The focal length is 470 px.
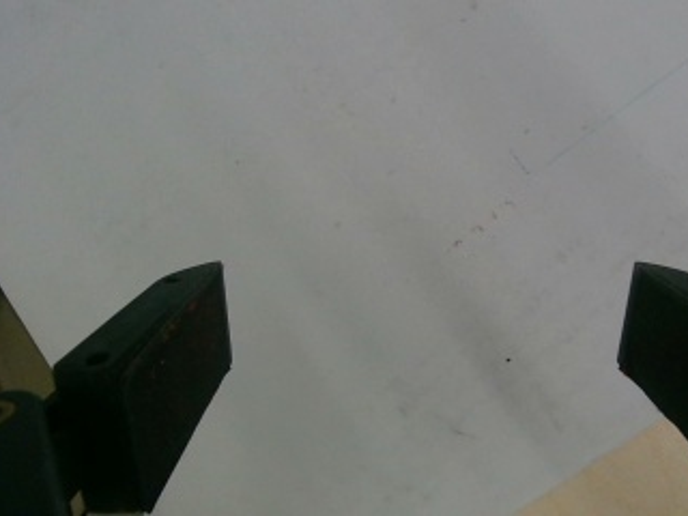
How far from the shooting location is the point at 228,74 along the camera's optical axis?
0.236 m

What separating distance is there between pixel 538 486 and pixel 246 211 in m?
0.189

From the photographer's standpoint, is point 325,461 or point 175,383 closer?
point 175,383

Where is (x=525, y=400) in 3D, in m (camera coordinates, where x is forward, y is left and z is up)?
(0.208, -0.083, -0.066)

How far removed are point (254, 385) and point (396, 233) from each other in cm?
10.1

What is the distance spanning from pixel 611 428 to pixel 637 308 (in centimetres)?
14.5

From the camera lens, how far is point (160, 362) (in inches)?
2.85

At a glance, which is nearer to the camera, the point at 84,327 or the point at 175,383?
the point at 175,383

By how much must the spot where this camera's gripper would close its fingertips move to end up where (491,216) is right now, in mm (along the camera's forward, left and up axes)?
(100, -51, 26)

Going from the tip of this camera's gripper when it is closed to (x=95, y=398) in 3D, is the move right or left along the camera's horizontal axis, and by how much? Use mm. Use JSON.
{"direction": "left", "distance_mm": 50}

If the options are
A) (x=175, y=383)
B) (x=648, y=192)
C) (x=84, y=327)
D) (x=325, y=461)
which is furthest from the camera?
(x=84, y=327)

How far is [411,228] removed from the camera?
21.8 centimetres

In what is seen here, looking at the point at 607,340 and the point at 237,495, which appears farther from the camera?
the point at 237,495

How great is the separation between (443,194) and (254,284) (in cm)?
10.1

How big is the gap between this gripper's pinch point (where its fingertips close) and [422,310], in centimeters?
10.9

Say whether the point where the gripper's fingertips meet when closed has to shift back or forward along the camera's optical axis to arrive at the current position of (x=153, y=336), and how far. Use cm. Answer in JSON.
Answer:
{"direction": "back", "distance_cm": 4.0}

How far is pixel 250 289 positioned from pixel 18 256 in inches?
5.05

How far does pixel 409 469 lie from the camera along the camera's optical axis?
0.218 m

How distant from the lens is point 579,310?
0.204m

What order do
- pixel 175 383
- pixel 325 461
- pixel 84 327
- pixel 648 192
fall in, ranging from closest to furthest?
pixel 175 383 → pixel 648 192 → pixel 325 461 → pixel 84 327

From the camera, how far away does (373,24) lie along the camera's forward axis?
0.732 ft

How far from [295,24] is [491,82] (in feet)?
0.326

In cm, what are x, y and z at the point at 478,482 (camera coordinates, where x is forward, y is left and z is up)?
(21.2, -6.2, -10.4)

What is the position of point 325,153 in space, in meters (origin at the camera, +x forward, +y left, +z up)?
(0.227, 0.008, 0.050)

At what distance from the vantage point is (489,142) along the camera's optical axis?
0.212 m

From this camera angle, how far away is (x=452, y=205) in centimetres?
21.5

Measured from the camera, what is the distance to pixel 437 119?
21.7 centimetres
